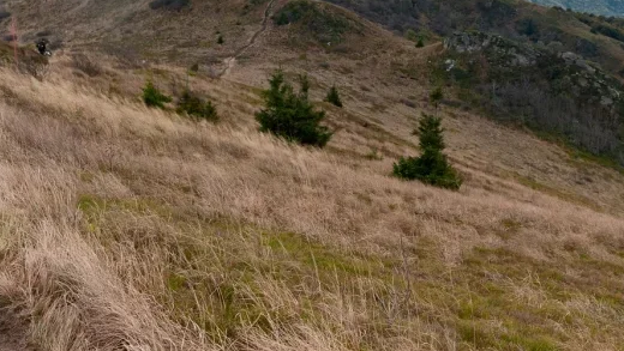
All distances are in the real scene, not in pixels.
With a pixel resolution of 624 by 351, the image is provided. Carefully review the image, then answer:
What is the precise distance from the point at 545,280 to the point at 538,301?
1761mm

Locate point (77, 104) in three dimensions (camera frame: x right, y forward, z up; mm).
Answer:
(-5814, 16361, 1770)

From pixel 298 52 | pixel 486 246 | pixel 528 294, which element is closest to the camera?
pixel 528 294

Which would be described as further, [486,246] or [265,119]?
[265,119]

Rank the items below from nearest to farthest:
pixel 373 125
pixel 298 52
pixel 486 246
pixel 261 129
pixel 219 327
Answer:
pixel 219 327 → pixel 486 246 → pixel 261 129 → pixel 373 125 → pixel 298 52

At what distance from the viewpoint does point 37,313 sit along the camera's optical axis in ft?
18.8

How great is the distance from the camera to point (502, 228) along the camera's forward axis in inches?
533

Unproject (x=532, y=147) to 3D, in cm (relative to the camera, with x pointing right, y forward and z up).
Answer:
(1832, 5709, 245)

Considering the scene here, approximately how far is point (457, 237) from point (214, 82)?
2861 cm

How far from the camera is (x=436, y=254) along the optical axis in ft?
32.6

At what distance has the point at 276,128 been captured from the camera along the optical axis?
2329 centimetres

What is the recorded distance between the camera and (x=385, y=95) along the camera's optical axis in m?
59.2

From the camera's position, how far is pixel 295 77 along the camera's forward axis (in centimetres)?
5468

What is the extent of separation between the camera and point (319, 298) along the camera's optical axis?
6289 millimetres

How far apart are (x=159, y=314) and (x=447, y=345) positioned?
234 centimetres

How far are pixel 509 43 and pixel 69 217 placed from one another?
70.4 meters

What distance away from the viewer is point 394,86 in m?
62.3

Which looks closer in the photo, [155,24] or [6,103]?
[6,103]

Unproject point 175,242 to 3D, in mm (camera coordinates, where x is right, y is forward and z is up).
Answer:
(-1448, 7154, -694)

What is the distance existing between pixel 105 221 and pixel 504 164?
45.2 m

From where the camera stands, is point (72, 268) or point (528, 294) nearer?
point (72, 268)

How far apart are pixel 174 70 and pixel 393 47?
38.2 metres

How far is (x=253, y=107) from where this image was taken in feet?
108
